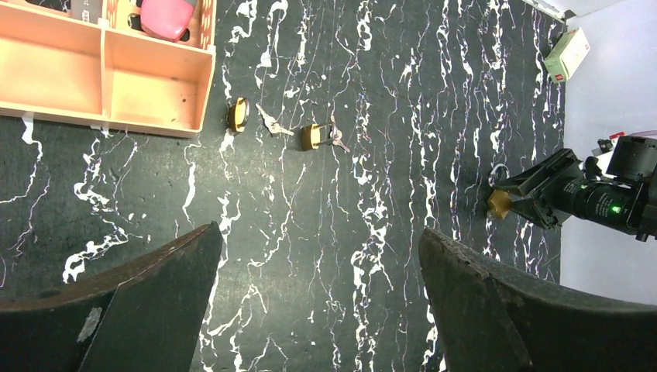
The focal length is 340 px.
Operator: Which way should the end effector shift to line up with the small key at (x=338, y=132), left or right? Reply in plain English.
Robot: Looks like right.
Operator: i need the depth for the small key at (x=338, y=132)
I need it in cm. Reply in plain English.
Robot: Approximately 45 centimeters.
